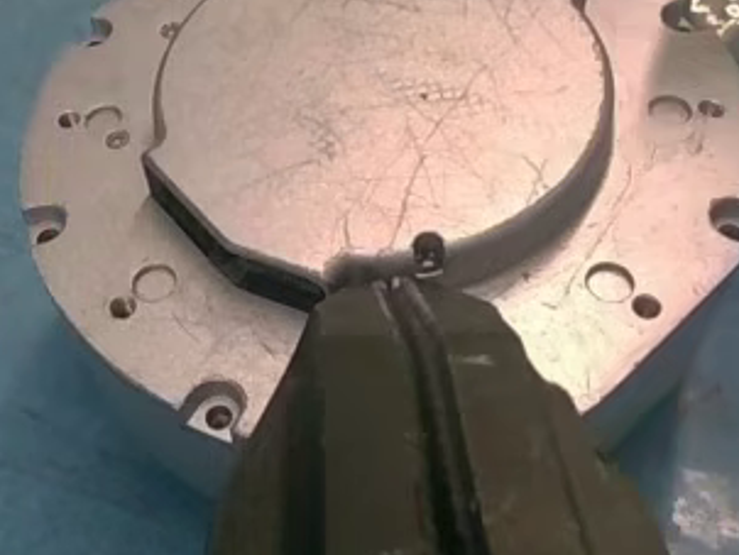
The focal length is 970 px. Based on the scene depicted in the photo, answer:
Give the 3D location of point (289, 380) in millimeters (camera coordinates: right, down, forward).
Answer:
(-6, 8, 79)

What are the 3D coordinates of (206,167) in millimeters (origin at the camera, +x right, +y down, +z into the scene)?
(-19, -13, 115)

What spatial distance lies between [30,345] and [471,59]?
3.13 inches

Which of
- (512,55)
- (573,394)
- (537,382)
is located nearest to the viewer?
(537,382)

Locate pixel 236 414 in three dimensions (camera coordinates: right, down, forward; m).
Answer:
(-0.014, 0.015, 0.105)

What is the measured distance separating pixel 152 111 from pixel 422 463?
73 mm

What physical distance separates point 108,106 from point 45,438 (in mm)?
48

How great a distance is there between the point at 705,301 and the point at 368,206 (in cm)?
3.9

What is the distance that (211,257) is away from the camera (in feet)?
0.373

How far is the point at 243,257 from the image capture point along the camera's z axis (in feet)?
0.359

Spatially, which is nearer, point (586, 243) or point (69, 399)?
point (586, 243)

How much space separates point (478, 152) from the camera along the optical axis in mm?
115

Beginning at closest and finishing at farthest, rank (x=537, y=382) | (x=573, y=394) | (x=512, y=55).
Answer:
(x=537, y=382) < (x=573, y=394) < (x=512, y=55)

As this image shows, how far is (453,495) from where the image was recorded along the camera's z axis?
0.213 feet

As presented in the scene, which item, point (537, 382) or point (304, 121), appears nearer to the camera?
point (537, 382)

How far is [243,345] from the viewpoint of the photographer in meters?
0.107

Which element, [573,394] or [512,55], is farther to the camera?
[512,55]

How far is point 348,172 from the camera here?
0.113 metres

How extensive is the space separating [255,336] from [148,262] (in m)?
0.017

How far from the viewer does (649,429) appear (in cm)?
13.8

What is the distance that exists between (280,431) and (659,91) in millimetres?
81

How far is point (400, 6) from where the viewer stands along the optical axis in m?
0.130

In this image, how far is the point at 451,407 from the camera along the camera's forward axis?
2.79 inches
